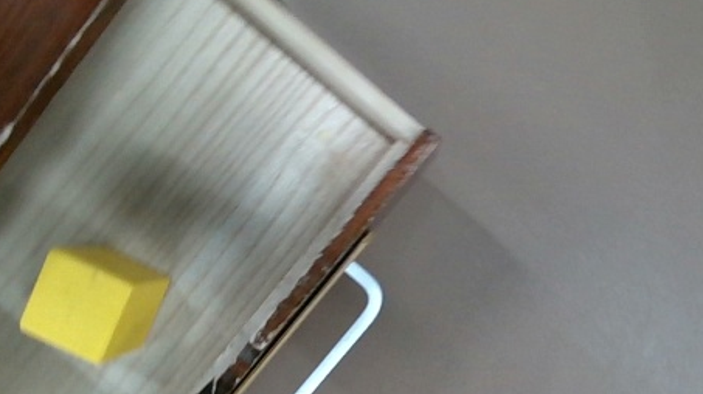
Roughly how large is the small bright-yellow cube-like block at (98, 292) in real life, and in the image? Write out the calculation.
True span ~ 6.4 cm
Edge pixels: (73, 354), (116, 251)
Apparent span = sqrt((116 - 73)**2 + (354 - 251)**2) = 112 px
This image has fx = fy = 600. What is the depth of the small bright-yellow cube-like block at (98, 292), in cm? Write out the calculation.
Depth = focal length * true span / apparent span = 600 * 6.4 / 112 = 34.3 cm
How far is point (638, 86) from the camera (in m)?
0.465
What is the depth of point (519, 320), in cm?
47.4
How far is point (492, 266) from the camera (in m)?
0.474
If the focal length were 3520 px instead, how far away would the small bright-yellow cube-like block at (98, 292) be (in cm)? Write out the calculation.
Depth = focal length * true span / apparent span = 3520 * 6.4 / 112 = 201.1 cm
